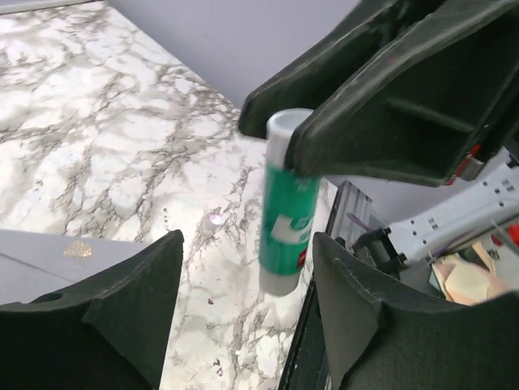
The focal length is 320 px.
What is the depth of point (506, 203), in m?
0.417
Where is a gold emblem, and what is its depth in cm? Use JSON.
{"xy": [78, 249], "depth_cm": 39.1}
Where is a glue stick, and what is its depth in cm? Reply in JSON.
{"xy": [290, 194], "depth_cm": 9.6}
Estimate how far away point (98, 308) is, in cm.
7.1
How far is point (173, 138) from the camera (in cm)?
59.3
